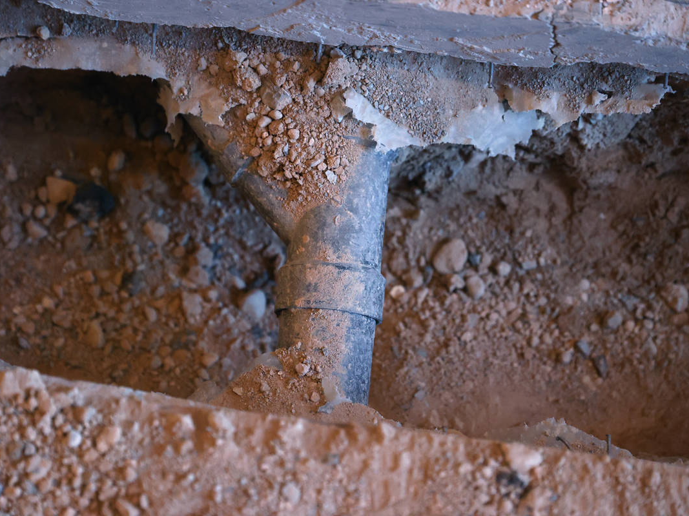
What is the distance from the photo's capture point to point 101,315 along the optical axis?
7.43ft

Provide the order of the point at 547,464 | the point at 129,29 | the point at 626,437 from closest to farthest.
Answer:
the point at 547,464 → the point at 129,29 → the point at 626,437

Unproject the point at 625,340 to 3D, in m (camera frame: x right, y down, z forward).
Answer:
(1.00, 0.29, 2.30)

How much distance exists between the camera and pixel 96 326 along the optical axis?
224cm

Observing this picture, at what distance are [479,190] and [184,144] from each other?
3.58 ft

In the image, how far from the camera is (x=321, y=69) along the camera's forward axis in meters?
1.73

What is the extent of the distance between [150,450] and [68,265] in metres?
1.23

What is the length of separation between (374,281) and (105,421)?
79cm

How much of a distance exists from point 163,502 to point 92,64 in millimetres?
1140

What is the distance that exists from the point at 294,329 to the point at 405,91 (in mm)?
714

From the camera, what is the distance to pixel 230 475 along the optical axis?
4.16ft

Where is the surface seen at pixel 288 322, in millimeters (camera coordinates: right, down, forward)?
(-152, 176, 1762)

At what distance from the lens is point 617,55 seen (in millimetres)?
1598

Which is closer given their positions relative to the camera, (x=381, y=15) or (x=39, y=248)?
(x=381, y=15)

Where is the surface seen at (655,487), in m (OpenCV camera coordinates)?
(0.64, 0.47, 1.33)

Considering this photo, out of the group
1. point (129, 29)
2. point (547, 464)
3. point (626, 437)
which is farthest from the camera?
point (626, 437)

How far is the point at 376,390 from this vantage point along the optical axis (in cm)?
226

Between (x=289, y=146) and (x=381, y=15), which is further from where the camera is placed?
(x=289, y=146)

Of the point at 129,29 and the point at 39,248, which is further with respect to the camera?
the point at 39,248

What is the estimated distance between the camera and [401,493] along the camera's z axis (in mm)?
1291

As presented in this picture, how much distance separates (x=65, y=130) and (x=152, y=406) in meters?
1.40

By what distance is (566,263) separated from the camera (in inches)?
94.2

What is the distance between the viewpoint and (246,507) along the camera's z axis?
50.1 inches
